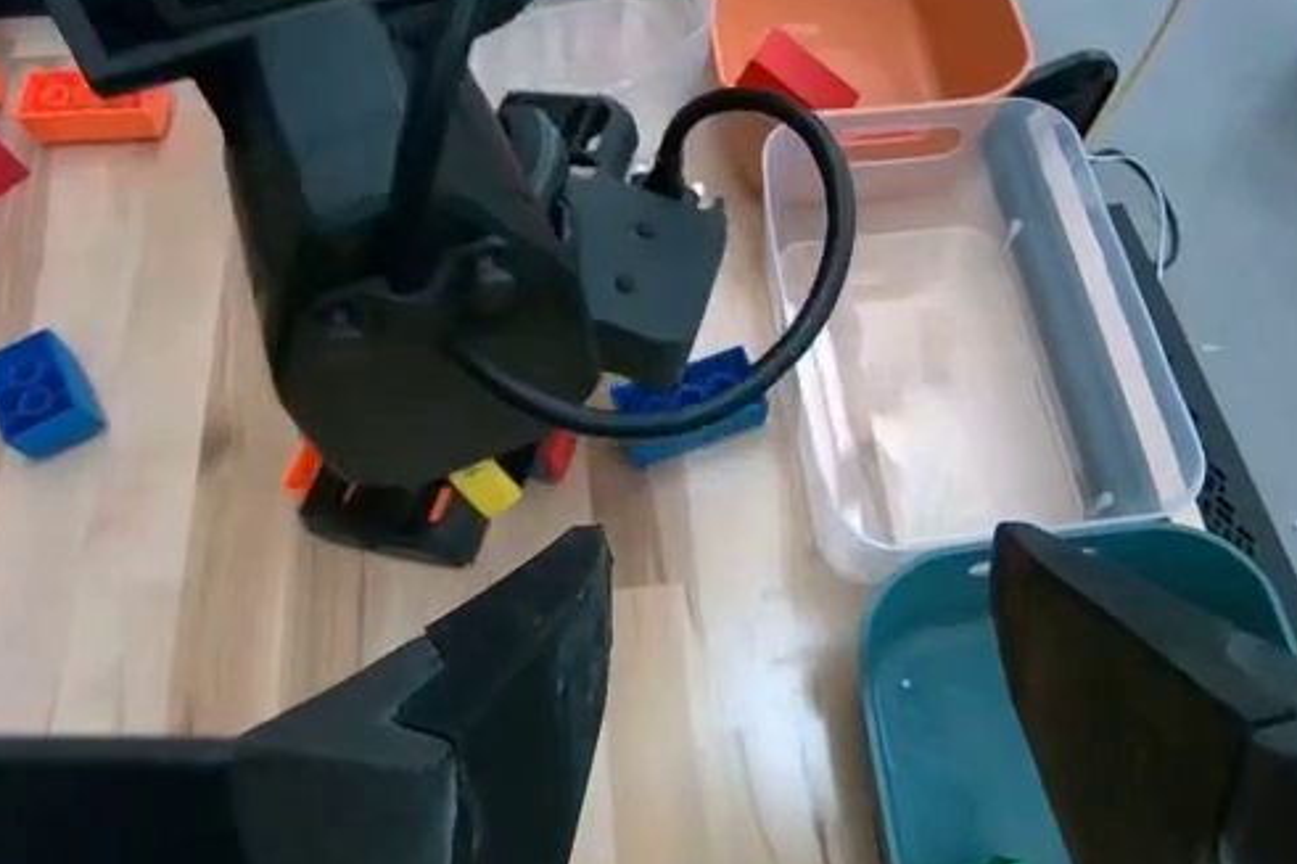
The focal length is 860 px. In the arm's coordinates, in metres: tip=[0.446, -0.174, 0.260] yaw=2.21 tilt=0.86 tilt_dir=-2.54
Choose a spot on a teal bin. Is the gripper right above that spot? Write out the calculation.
Teal bin: pixel (968, 725)
Where the gripper would land: (709, 779)
Error right in the picture: about 0.105 m
Error up in the picture: about 0.020 m
Picture right, in the arm's axes = (cos(yaw), sin(yaw)) = (cos(2.21), sin(2.21)) = (-0.597, 0.803)
Picture up, in the arm's axes = (-sin(yaw), cos(yaw)) = (-0.803, -0.597)
Move = error right * picture right + error up * picture up = 0.105 * (-0.597, 0.803) + 0.020 * (-0.803, -0.597) = (-0.079, 0.072) m
Goal = tip + move = (0.446, -0.174) + (-0.079, 0.072) = (0.367, -0.102) m
Distance to move = sqrt((-0.079)^2 + 0.072^2) = 0.107 m
Lined up (within 0.02 m)? 0.107 >= 0.02, so no
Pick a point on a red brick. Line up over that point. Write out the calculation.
Red brick: pixel (783, 67)
Where the gripper would land: (709, 779)
Error right in the picture: about 0.037 m
Error up in the picture: about 0.358 m
Picture right, in the arm's axes = (cos(yaw), sin(yaw)) = (cos(2.21), sin(2.21)) = (-0.597, 0.803)
Picture up, in the arm's axes = (-sin(yaw), cos(yaw)) = (-0.803, -0.597)
Move = error right * picture right + error up * picture up = 0.037 * (-0.597, 0.803) + 0.358 * (-0.803, -0.597) = (-0.310, -0.184) m
Goal = tip + move = (0.446, -0.174) + (-0.310, -0.184) = (0.136, -0.358) m
Distance to move = sqrt((-0.310)^2 + (-0.184)^2) = 0.360 m
Already lined up (within 0.02 m)? 0.360 >= 0.02, so no
